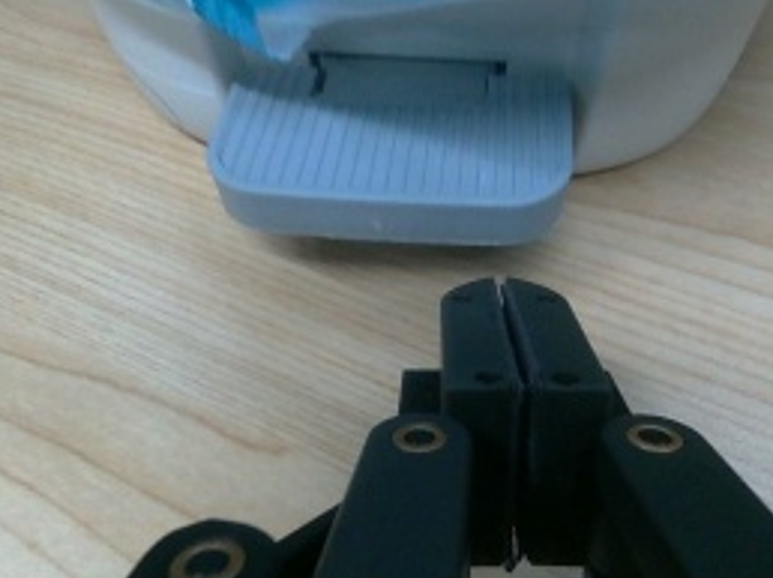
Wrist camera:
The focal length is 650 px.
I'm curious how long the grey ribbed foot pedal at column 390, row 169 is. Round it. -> Best guess, 7 centimetres.
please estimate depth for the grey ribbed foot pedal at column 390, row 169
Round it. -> About 12 centimetres.
